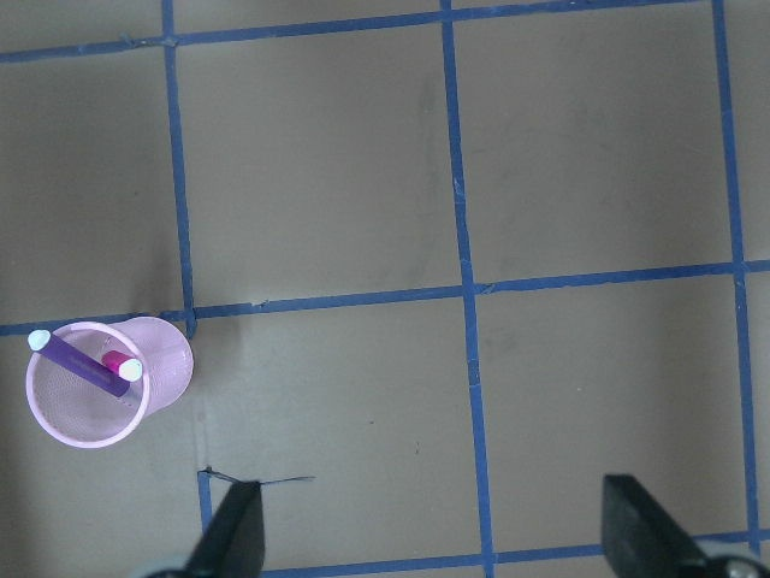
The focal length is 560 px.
Are my fingertips within 0.5 m of the purple pen? Answer yes or no. Yes
